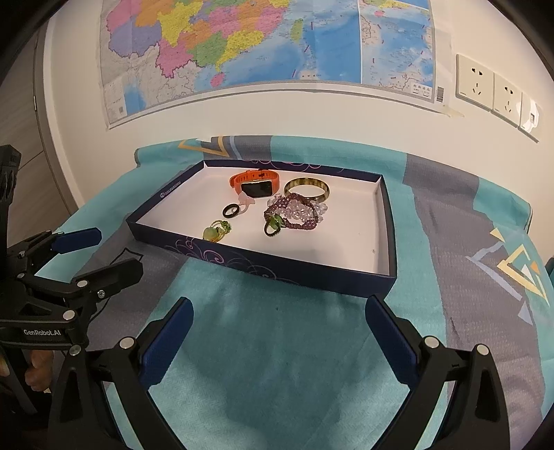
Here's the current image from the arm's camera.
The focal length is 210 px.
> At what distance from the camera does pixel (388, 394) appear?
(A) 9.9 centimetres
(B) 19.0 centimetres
A
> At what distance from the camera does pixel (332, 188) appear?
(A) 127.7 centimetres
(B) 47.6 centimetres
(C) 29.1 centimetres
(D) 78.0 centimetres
C
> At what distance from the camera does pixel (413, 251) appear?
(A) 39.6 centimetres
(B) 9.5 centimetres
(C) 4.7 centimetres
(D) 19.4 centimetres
D
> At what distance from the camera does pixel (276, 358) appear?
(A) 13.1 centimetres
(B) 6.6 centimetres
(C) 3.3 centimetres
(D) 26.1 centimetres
A
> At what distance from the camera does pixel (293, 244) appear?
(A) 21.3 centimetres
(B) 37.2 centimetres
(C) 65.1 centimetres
A
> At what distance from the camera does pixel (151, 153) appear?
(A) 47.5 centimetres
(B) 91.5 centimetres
A
